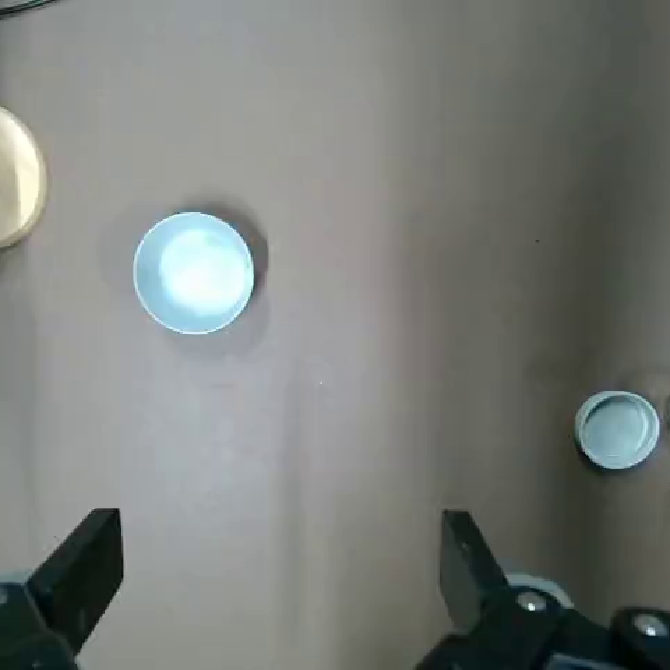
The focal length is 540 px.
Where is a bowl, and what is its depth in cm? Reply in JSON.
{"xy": [191, 272], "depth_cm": 57.1}
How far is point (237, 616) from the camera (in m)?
0.633
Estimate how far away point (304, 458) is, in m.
0.603
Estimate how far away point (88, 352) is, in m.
0.594
